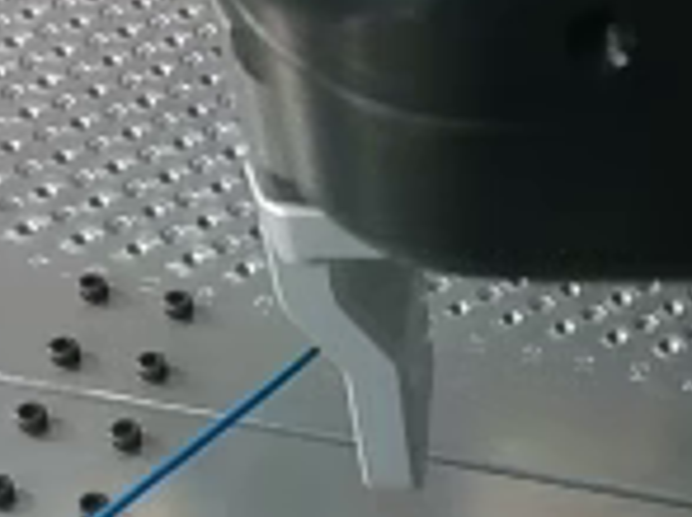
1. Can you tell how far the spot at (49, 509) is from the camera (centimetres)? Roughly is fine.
about 46 cm
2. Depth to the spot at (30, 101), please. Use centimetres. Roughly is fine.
about 60 cm
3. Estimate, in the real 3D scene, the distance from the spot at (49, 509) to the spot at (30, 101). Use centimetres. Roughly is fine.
about 20 cm
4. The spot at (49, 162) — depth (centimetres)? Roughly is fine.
about 58 cm
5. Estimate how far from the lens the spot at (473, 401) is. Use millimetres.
about 499 mm
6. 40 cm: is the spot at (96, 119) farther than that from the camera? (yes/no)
yes
